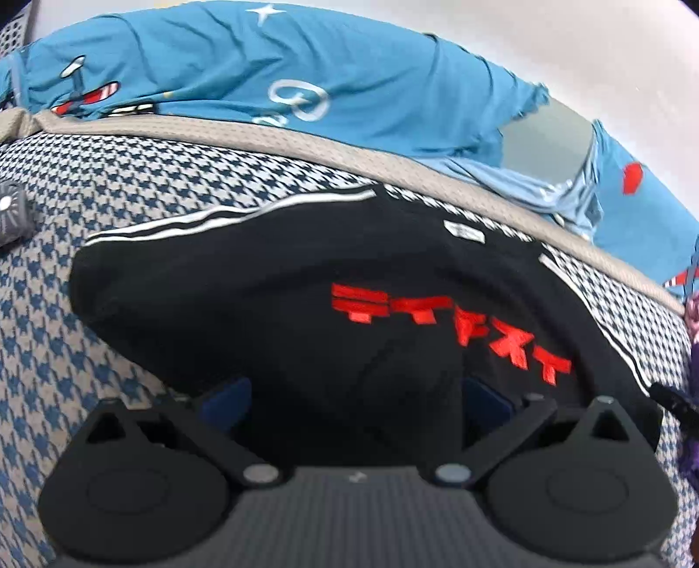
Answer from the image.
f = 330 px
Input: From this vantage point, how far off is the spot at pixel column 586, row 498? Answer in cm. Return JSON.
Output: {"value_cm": 4.3}
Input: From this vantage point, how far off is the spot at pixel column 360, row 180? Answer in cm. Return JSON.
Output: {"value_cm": 34.1}
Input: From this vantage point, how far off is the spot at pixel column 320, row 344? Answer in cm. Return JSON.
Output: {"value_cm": 20.6}
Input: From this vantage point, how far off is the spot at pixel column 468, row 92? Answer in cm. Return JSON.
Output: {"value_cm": 30.8}
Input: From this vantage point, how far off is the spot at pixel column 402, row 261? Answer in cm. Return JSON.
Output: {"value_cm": 25.5}
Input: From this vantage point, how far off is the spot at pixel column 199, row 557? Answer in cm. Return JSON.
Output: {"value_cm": 3.5}
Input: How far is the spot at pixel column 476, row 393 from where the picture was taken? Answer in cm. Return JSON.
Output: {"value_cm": 12.5}
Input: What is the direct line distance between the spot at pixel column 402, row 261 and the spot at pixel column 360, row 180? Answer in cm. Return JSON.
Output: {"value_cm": 13.7}
